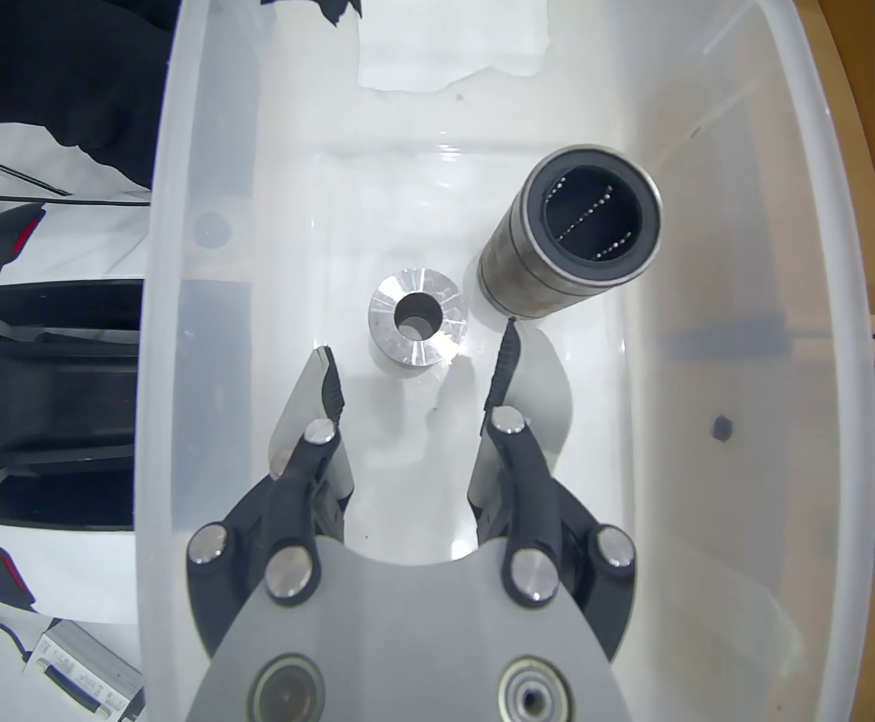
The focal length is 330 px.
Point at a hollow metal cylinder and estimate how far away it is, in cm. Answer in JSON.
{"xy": [578, 232], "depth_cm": 13.5}
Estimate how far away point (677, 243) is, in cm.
14.2
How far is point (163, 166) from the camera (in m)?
0.078
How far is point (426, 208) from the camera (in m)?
0.179
